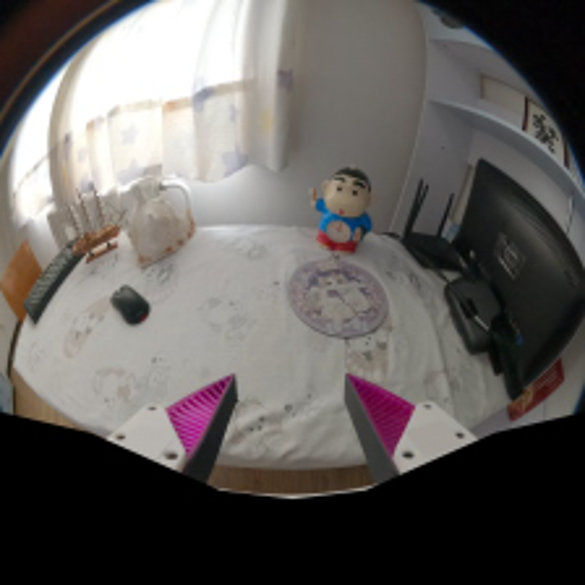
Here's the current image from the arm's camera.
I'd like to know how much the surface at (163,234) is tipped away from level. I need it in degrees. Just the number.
88
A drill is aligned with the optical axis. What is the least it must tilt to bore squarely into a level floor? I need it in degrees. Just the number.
42
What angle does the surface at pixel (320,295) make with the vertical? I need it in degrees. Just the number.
89
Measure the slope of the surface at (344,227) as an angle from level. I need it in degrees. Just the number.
89
